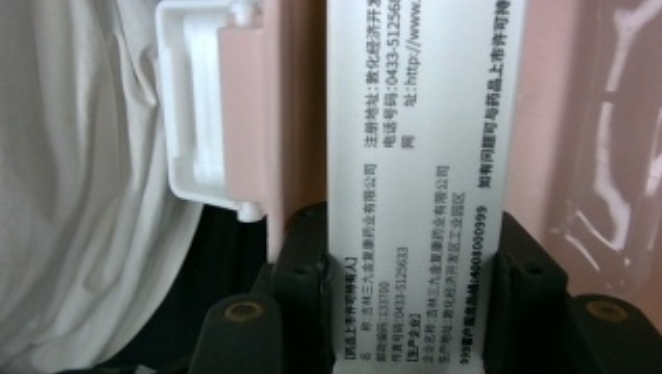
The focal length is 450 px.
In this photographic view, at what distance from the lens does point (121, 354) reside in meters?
0.338

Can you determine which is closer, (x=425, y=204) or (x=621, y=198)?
(x=425, y=204)

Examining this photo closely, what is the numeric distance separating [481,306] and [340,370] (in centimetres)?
2.8

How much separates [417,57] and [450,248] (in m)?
0.030

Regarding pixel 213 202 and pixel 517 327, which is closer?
pixel 517 327

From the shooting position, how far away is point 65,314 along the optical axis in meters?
0.283

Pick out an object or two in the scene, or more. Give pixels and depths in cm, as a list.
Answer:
- carton (417,117): 6.4 cm
- latch (202,107): 11.1 cm

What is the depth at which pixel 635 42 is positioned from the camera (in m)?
0.185

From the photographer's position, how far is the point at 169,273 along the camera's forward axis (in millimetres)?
315

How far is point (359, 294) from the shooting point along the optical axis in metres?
0.075

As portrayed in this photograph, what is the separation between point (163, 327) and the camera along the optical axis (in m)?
0.330

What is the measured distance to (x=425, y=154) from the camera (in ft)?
0.216

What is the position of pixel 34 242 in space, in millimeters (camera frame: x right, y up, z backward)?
(-143, -27, -225)

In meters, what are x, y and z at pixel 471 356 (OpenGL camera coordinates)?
(0.025, -0.030, -0.076)

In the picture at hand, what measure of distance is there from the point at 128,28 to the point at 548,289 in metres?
0.248

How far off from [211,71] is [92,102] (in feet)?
0.527

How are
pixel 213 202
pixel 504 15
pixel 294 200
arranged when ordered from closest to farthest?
pixel 504 15 → pixel 294 200 → pixel 213 202

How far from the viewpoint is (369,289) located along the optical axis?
74 millimetres
